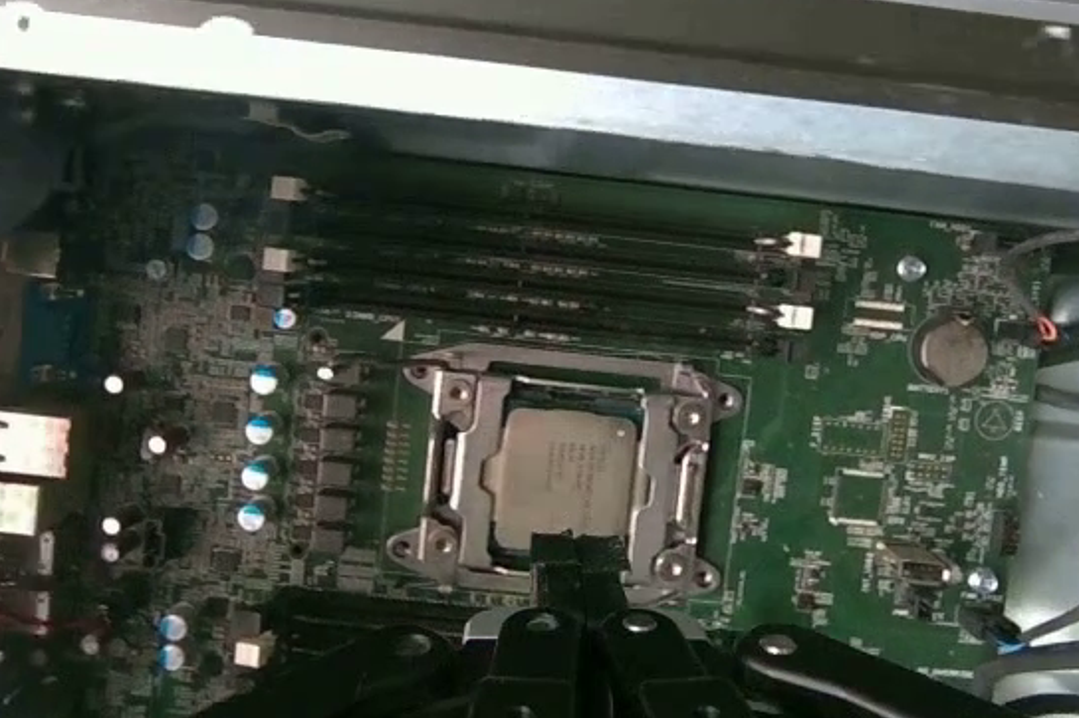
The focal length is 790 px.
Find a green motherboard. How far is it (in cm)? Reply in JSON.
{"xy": [857, 338], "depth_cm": 24.5}
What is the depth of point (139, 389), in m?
0.241
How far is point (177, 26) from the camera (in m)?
0.089
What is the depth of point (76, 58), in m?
0.090
